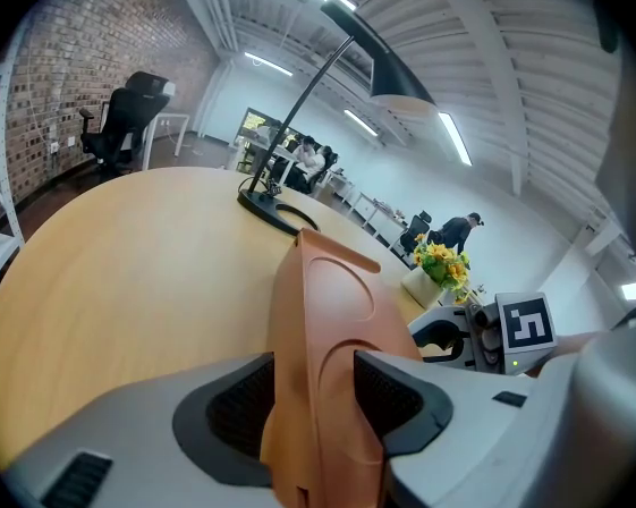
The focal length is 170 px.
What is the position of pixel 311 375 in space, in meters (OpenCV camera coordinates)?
(-0.004, 0.068, 0.082)

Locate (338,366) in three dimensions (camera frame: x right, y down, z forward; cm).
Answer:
(1.4, 7.5, 10.1)

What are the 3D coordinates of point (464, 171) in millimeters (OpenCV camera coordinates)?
(3142, -1811, 2860)

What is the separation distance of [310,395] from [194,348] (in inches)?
4.32

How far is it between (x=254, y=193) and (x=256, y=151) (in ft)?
10.294

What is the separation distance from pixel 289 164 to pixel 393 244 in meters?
3.017

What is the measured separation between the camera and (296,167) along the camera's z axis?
97.95 inches

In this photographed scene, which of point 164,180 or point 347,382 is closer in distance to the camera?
point 347,382

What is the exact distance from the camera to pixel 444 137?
2648 millimetres

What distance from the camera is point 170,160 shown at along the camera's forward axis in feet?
6.143

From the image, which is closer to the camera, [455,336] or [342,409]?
[342,409]

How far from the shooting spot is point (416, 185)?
3770mm

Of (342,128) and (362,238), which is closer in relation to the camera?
(362,238)

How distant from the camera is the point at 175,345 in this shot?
10.7 cm

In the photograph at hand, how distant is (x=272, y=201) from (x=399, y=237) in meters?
4.045

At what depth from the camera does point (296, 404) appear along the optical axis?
3.01 inches

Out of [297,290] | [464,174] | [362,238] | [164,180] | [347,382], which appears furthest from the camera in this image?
[464,174]

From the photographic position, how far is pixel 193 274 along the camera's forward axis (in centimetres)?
16.9

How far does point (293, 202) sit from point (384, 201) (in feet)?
14.868

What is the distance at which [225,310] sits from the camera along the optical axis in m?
0.160

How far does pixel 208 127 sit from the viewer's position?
3616 mm

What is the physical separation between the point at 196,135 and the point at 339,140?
4.143 metres

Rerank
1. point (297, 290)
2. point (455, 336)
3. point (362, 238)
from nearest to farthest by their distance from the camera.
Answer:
point (297, 290), point (455, 336), point (362, 238)
